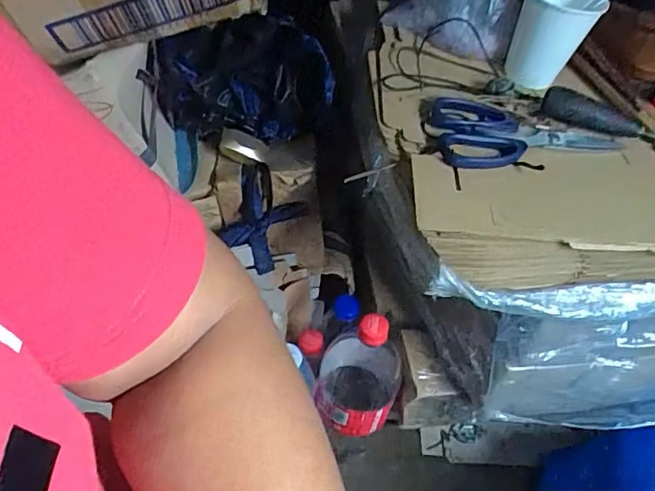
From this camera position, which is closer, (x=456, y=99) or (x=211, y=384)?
(x=211, y=384)

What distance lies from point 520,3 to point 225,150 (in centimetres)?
32.5

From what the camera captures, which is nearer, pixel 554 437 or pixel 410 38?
pixel 410 38

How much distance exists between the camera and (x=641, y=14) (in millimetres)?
514

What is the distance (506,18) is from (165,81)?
34.2cm

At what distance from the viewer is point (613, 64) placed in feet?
1.762

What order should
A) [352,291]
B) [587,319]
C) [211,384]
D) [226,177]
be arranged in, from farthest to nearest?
1. [352,291]
2. [226,177]
3. [587,319]
4. [211,384]

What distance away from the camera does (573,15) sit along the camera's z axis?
49.7 cm

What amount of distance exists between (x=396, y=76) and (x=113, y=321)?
1.349 feet

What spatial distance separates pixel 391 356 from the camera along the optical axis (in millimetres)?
667

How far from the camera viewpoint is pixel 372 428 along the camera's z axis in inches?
24.76

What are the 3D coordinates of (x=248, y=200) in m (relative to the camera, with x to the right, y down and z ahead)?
(-0.085, -0.048, 0.574)

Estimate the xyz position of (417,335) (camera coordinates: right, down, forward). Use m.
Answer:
(0.106, 0.107, 0.642)

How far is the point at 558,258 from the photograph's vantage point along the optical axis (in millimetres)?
430

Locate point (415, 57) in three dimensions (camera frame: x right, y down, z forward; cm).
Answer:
(8.9, -19.0, 54.8)

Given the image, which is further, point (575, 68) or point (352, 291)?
point (352, 291)

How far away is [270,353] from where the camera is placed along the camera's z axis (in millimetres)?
228

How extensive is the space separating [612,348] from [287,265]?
359 millimetres

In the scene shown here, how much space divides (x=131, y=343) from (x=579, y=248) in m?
0.354

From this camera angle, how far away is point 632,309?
435 millimetres

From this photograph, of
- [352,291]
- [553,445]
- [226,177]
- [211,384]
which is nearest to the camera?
[211,384]

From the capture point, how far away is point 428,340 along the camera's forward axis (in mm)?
634

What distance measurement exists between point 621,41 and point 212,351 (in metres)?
0.514
